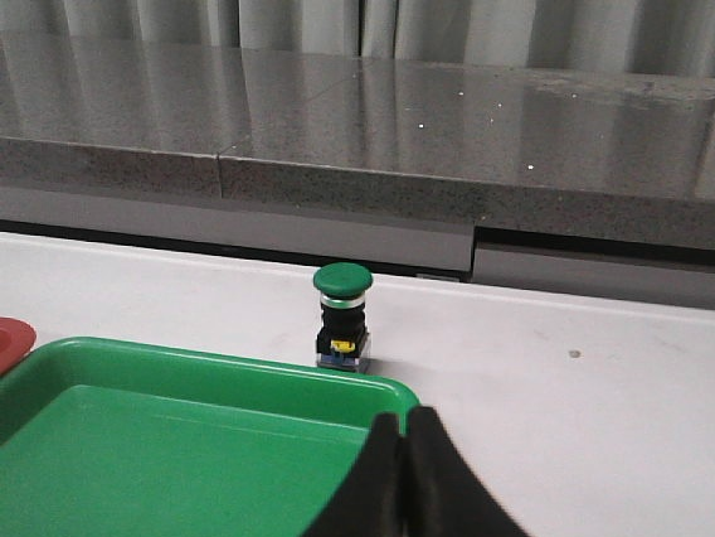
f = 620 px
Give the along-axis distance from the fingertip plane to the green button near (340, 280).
0.269 meters.
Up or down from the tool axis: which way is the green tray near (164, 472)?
Down.
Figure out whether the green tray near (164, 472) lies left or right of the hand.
Left.
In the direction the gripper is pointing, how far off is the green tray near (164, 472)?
0.188 meters.
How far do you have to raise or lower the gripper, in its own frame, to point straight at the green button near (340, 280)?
Down 0.062 meters.
